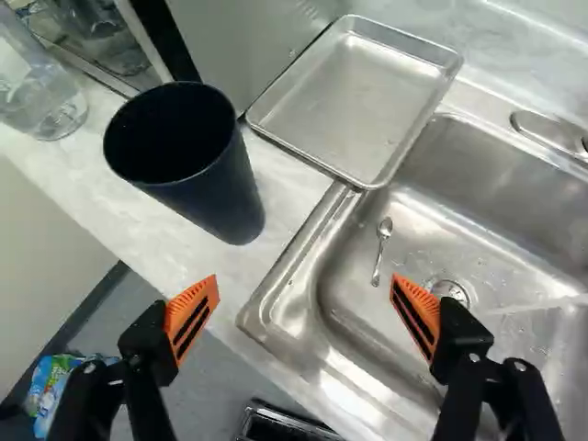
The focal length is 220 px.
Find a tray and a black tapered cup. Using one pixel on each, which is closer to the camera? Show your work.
Tray: pixel (350, 107), depth ≈ 33.7 cm
Black tapered cup: pixel (175, 142), depth ≈ 18.5 cm
Depths: 18.5 < 33.7
Answer: black tapered cup
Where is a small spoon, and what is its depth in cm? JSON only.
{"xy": [384, 229], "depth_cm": 48.2}
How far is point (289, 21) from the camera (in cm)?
28.5
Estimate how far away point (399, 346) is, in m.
0.42
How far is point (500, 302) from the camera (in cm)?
42.7
